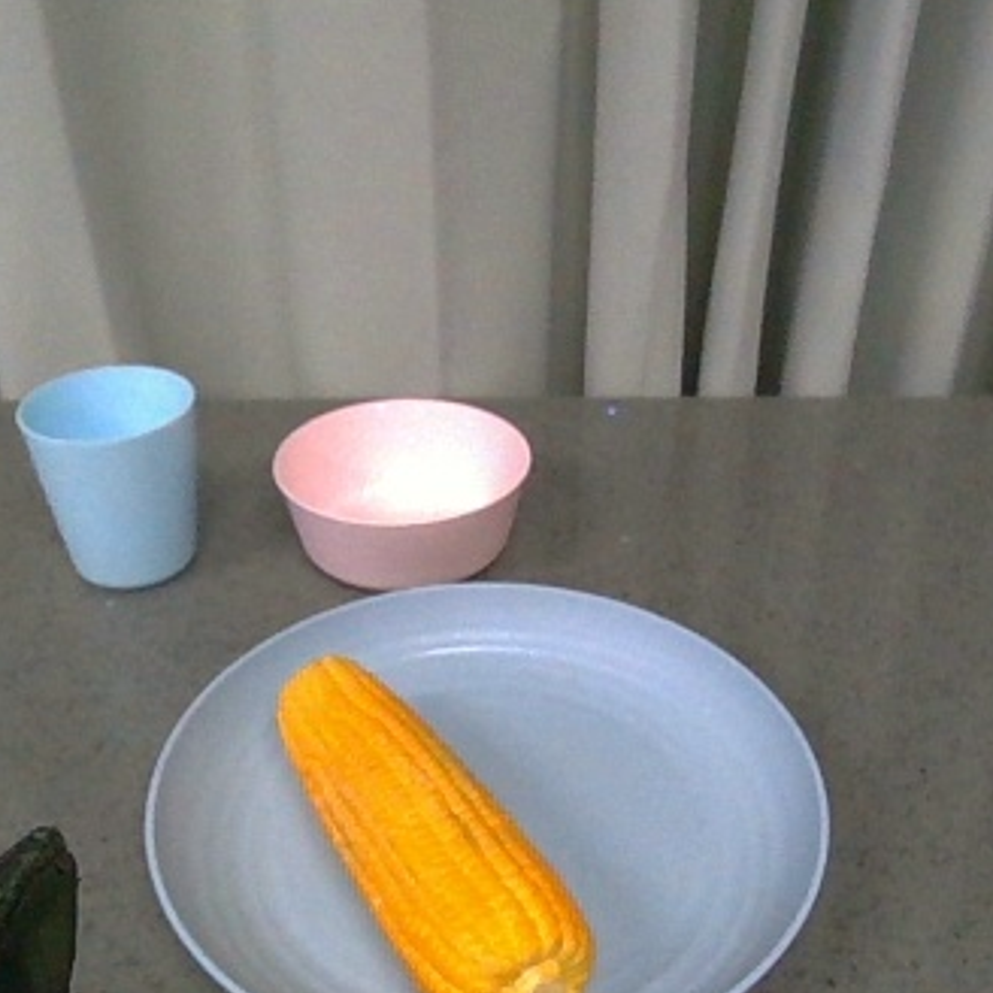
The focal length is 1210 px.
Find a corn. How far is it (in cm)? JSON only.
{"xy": [473, 906], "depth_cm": 33.9}
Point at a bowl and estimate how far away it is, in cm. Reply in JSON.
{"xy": [404, 488], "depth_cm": 61.4}
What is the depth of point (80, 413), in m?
0.56
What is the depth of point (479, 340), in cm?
71.2
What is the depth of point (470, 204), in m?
0.66
